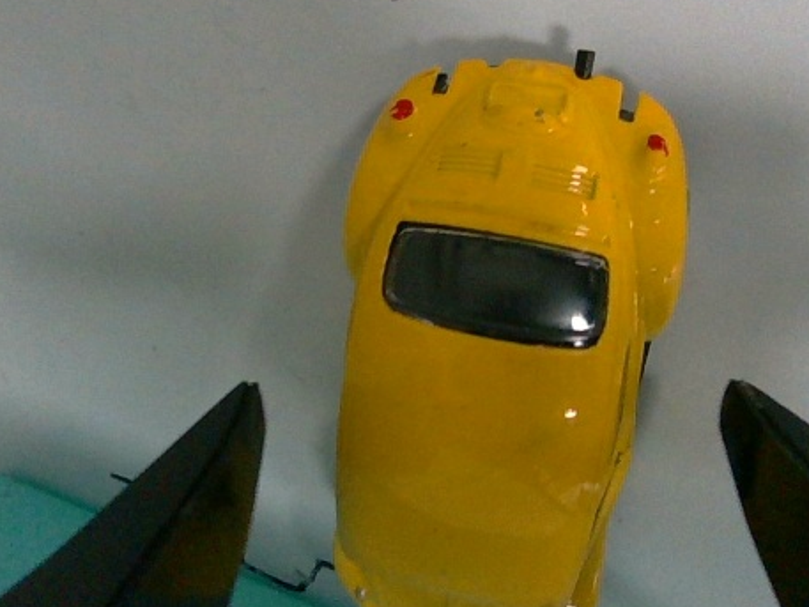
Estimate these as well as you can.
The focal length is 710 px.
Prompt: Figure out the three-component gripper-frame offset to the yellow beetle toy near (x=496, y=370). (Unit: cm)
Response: Right 0.0 cm, up 1.7 cm, back 1.6 cm

